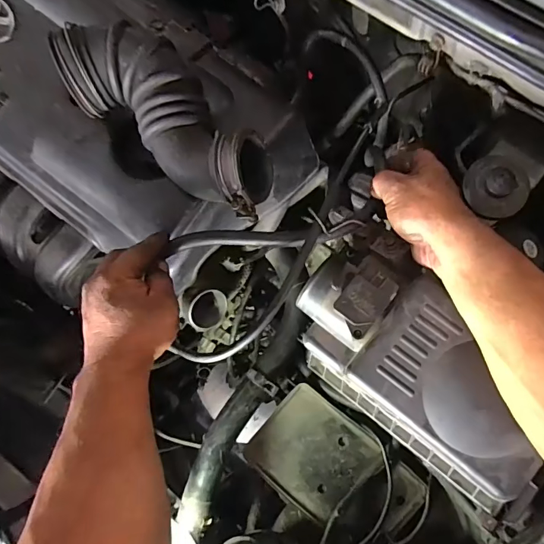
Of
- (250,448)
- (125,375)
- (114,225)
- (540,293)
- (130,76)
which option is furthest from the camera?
(250,448)

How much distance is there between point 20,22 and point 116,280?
1.352ft

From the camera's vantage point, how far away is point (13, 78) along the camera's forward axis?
58.6cm

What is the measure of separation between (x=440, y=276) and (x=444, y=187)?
0.254 feet

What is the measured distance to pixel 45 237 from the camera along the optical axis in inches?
23.97

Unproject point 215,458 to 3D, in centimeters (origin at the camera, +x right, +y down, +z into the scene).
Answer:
(-7.2, 25.3, 56.1)

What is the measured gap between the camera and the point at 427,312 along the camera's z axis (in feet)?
1.243

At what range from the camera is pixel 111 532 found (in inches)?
11.54

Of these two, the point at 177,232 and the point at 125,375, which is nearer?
the point at 125,375

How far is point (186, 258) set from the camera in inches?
20.42

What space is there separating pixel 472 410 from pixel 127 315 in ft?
1.013

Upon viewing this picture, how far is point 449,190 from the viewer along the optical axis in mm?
362

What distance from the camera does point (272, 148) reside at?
1.698ft

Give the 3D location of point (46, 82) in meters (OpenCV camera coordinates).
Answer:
(-0.264, -0.222, 0.571)

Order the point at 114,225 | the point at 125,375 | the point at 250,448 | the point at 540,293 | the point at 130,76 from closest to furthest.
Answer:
the point at 540,293
the point at 125,375
the point at 130,76
the point at 114,225
the point at 250,448

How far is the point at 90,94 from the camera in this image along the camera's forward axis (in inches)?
18.66

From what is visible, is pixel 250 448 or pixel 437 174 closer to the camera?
pixel 437 174

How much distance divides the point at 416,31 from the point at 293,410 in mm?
508

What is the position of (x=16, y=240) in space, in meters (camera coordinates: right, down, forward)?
(-0.331, -0.035, 0.612)

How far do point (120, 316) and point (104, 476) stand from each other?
123 millimetres

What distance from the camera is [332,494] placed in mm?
614

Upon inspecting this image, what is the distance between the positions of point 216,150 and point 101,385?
0.753 feet
